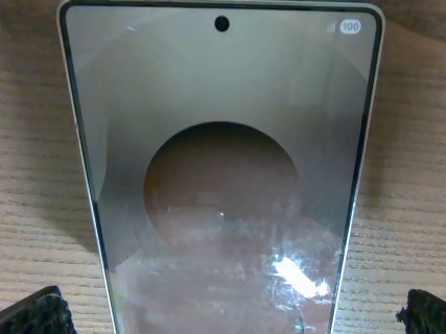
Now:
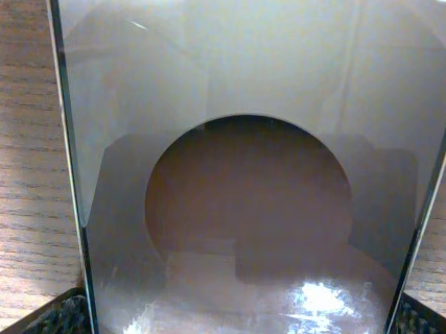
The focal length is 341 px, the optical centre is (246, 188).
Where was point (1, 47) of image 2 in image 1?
[1, 56]
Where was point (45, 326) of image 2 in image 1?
on the gripper
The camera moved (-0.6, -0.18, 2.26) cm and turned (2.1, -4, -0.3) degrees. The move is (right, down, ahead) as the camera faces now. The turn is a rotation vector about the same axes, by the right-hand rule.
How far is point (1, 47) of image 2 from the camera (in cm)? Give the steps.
Same point in image 1: (1, 56)
Lens distortion: small
With the camera's turn undone = (1, 56) rotated by (-2.1, 4, 0.3) degrees = (39, 75)
Disparity in x = 39 - 1 = 38 px
Pixels from centre = 39 - 246 = -207 px
Depth = (focal length * move right - pixels from centre * move ahead) / disparity = (341 * (-0.6) - (-207) * 2.26) / 38 = (-204.6 - (-467.82)) / 38 = 263.22 / 38 = 6.9 cm
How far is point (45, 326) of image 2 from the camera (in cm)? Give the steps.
Same point in image 1: it moves with the camera, so can't triangulate
Depth by eye: about 7.3 cm
